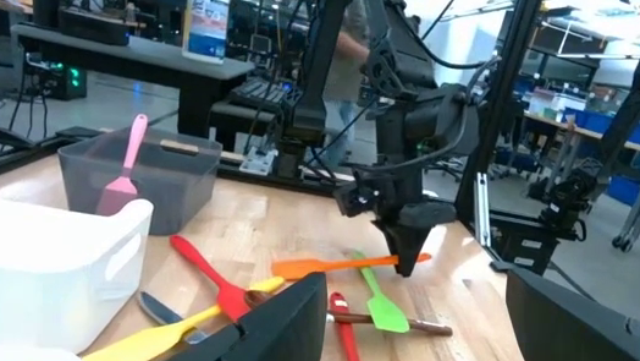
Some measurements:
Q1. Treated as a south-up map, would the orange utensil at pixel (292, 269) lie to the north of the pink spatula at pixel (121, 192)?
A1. yes

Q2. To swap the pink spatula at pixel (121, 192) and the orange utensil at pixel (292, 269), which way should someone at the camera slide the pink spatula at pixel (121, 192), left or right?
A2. right

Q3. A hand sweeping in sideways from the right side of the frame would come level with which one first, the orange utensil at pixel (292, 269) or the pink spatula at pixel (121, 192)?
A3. the orange utensil

